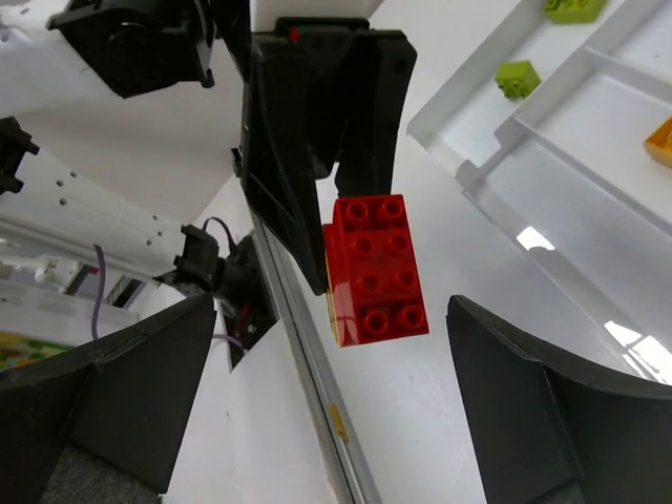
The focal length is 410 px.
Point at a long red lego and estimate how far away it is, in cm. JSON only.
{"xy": [376, 305], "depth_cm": 17.2}
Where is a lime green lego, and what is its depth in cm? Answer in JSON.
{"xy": [517, 78], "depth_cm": 40.5}
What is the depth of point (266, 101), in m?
0.184
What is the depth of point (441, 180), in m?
0.465
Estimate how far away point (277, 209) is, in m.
0.233
